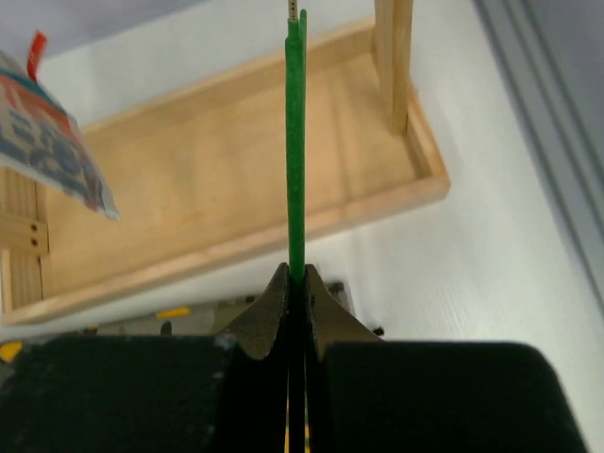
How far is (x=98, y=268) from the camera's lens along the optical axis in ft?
1.645

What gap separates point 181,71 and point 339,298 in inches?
16.42

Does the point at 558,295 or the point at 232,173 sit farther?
the point at 232,173

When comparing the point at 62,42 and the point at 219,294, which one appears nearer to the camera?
the point at 219,294

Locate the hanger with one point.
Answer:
[295,142]

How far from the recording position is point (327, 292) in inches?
4.32

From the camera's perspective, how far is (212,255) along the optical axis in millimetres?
420

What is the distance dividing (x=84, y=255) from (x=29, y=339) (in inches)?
5.35

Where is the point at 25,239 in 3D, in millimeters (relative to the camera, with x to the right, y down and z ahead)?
(-381, 18, 502)

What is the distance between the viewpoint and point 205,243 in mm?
476

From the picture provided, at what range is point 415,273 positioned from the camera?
0.419m

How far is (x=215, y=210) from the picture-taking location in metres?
0.483

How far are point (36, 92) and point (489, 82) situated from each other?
19.60 inches

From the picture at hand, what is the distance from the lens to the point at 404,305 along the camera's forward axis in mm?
414

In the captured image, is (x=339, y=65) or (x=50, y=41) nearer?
(x=339, y=65)

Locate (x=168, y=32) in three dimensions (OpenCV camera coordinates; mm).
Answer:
(-214, -307, 580)

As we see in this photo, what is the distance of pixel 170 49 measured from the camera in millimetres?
571

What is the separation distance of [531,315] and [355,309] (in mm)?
185
